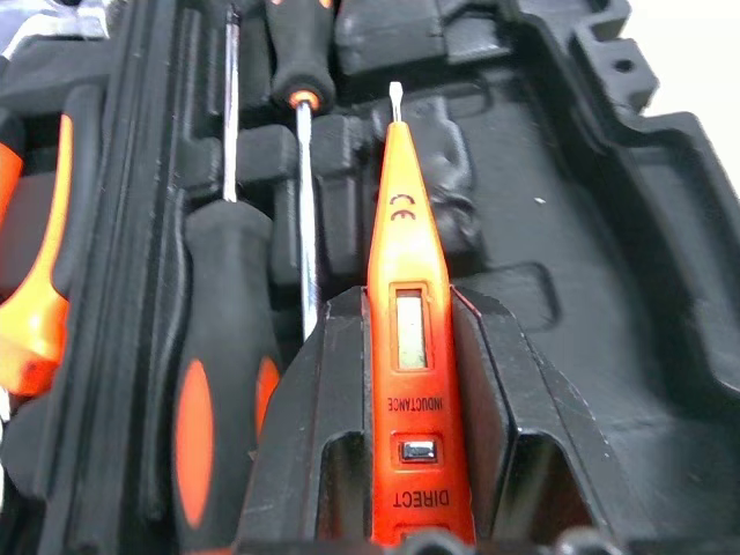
* **nearer item, the spot at (618, 108) vs the spot at (32, 53):** The spot at (618, 108).
* **range to the spot at (575, 297):** 11.6 cm.
* **farther from camera (the spot at (109, 269) vs the spot at (701, 510)):** The spot at (109, 269).
* **depth reading for the spot at (705, 198):** 10.1 cm.
* **the spot at (298, 96) depth estimate:** 14.4 cm.
* **range the spot at (705, 198) to the spot at (109, 269):** 14.6 cm.
* **the spot at (575, 297) ↔ the spot at (618, 108) distance:** 4.9 cm.
